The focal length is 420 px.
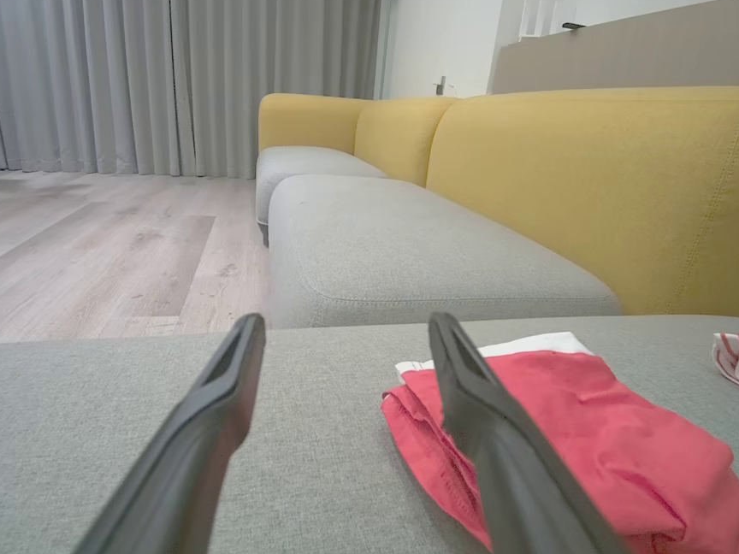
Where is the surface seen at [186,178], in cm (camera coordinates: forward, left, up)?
(316.0, 140.7, 76.3)

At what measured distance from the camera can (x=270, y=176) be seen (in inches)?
67.84

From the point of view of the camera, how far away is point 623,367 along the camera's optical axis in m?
0.380

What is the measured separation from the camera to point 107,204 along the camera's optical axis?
224.7 centimetres

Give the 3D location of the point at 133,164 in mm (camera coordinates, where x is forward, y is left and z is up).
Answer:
(3162, 1843, 881)

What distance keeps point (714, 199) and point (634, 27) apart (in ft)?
2.427

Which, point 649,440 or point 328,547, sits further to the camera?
point 649,440

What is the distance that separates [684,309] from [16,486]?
86.7cm

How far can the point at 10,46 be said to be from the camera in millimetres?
2700

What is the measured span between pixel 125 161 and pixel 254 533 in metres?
3.615

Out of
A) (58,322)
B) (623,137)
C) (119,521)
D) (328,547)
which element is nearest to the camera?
(119,521)

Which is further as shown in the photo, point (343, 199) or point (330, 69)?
point (330, 69)

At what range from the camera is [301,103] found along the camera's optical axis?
2.609m

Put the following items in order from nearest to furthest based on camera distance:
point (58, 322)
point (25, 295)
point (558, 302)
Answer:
1. point (558, 302)
2. point (58, 322)
3. point (25, 295)

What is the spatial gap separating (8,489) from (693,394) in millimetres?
482

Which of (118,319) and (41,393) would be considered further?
(118,319)

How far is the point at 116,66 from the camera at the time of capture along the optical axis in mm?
2913

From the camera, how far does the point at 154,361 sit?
1.072 feet

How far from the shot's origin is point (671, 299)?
0.707 m

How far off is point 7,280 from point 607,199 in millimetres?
1661

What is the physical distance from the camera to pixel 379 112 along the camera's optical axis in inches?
86.94

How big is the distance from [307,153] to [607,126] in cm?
159.9

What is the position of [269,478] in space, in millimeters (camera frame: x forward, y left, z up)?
(226, 56, -113)
